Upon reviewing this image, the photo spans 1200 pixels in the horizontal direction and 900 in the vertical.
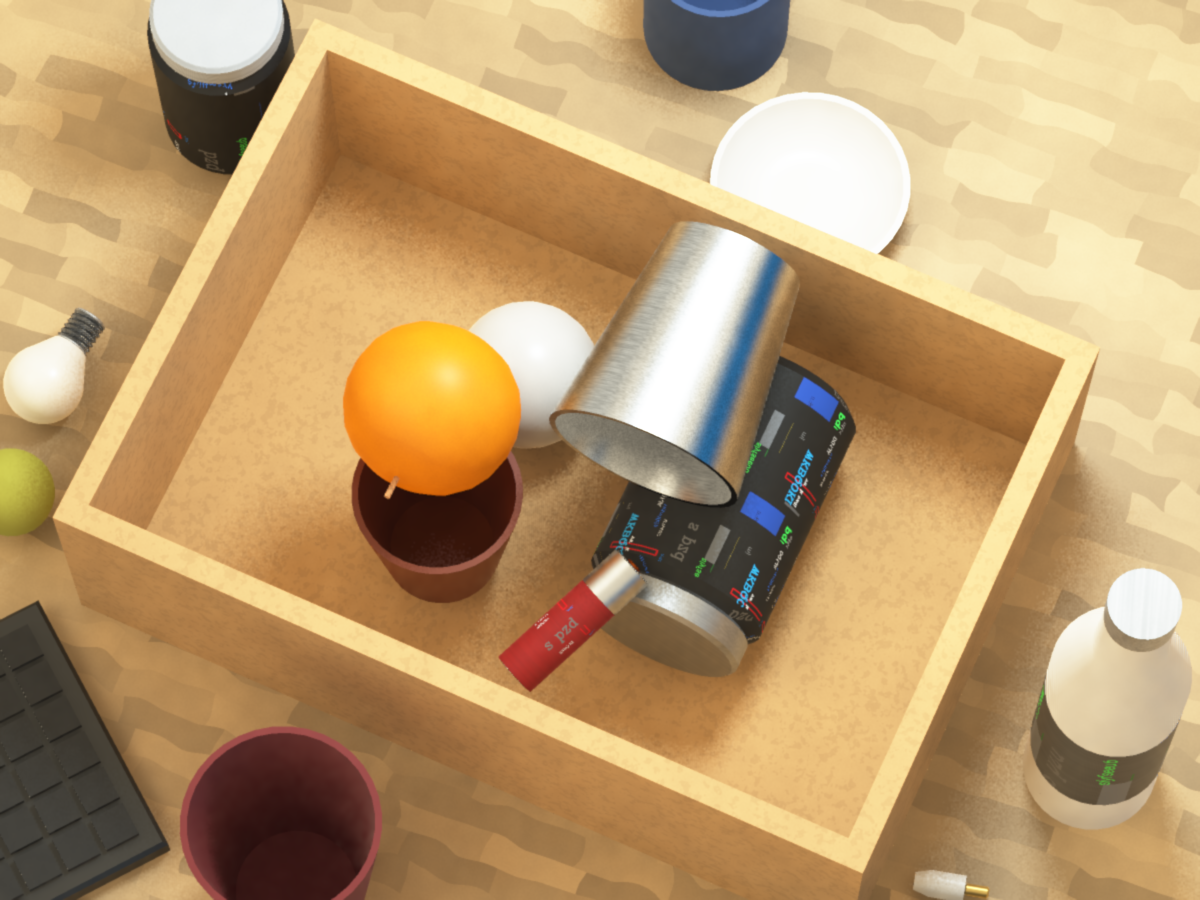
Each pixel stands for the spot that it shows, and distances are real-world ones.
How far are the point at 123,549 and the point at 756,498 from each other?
10.96 inches

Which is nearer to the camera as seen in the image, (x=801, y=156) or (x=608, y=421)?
(x=608, y=421)

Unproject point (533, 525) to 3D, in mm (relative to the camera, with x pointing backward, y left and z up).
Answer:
(-2167, 30, -34)

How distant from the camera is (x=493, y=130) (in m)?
2.12

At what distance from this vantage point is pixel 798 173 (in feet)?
7.30

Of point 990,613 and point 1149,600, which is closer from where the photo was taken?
point 1149,600

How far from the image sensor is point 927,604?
7.067 feet

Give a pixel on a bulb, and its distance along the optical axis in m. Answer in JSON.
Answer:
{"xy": [52, 371], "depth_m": 2.158}

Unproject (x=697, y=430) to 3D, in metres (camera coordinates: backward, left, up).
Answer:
(-2.013, -0.041, 0.008)

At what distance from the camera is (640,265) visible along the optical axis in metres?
2.19

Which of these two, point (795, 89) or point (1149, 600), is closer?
point (1149, 600)

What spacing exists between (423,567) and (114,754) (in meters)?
0.17

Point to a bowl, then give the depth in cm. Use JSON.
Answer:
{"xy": [818, 166], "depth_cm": 222.7}

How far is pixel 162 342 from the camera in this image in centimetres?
207.3

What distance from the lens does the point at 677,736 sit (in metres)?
2.13

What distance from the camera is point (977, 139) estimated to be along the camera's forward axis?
2.24 meters

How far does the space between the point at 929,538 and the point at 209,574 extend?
1.125ft

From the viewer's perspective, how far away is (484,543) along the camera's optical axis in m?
2.16

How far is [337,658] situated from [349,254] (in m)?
0.24
